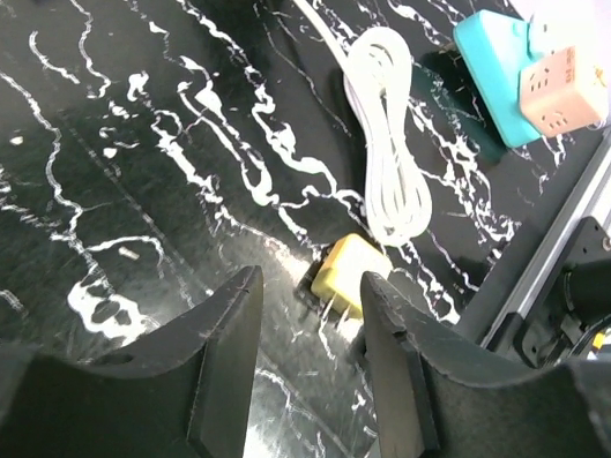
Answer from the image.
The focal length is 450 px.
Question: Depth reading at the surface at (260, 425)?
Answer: Around 27.3 centimeters.

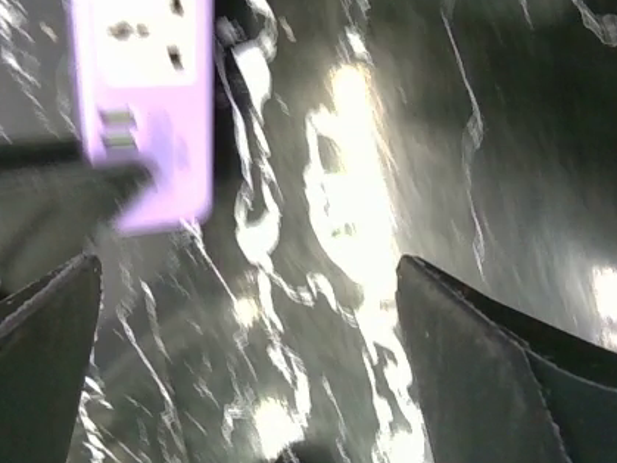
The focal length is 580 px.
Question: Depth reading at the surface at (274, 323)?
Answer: Around 27.4 centimeters.

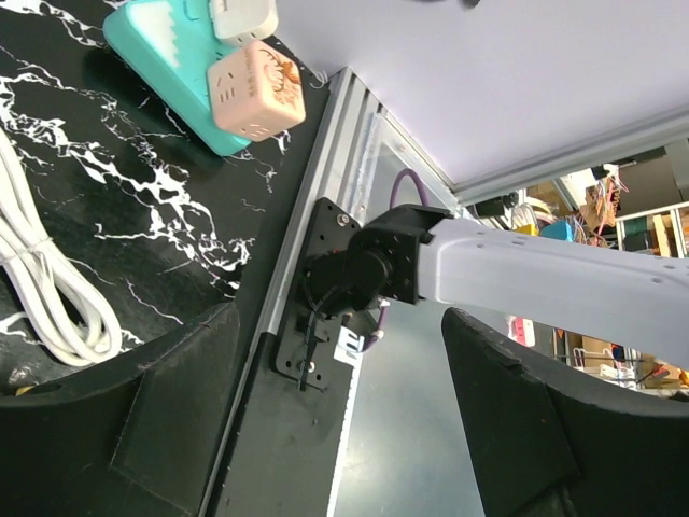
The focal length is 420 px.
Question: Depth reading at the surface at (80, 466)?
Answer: Around 6.0 centimeters.

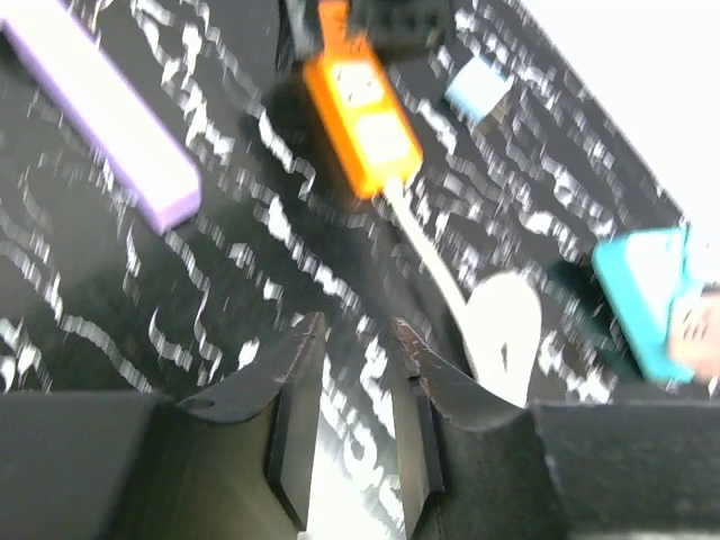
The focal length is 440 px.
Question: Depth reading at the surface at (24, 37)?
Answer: Around 25.6 centimeters.

